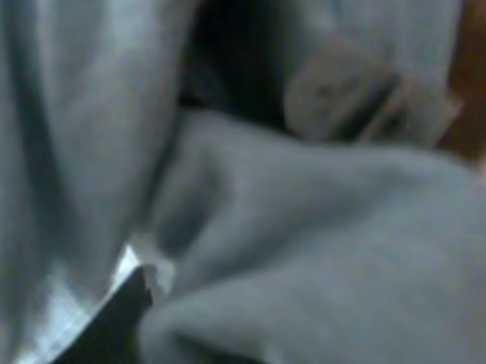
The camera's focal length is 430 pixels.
1. What planar nudge makes the fingers point straight at the cloth at <364, 279>?
Right by 2.5 cm, then up by 3.1 cm.
2. Estimate the camera's range to the cloth at <364, 279>.
6.2 cm.
